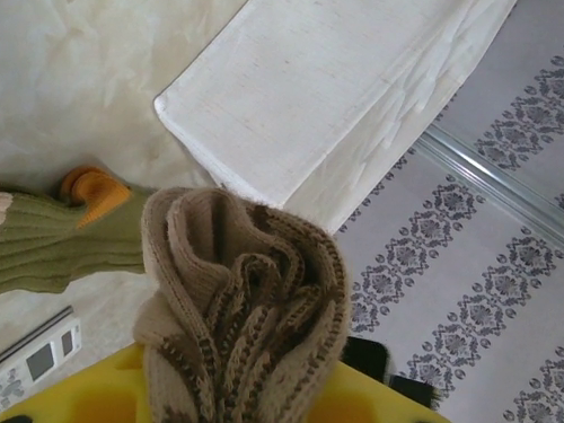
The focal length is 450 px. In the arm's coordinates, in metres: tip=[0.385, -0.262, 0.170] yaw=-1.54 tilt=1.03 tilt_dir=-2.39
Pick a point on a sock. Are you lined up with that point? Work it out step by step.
Sock: at (240, 328)
Where the gripper would land if lowered vertically: left of the image
Offset right in the image ≈ 0.006 m
Offset up in the image ≈ 0.026 m
Image right, in the arm's axes = (cos(yaw), sin(yaw)) = (cos(-1.54), sin(-1.54)) = (0.031, -1.000)
Image up, in the arm's axes = (-sin(yaw), cos(yaw)) = (1.000, 0.031)
Move = offset right * image right + offset up * image up = 0.006 * (0.031, -1.000) + 0.026 * (1.000, 0.031) = (0.026, -0.005) m
Goal = tip + move = (0.385, -0.262) + (0.026, -0.005) = (0.411, -0.267) m
Distance to move = sqrt(0.026^2 + (-0.005)^2) = 0.026 m
Lined up (within 0.02 m)? 0.026 >= 0.02, so no
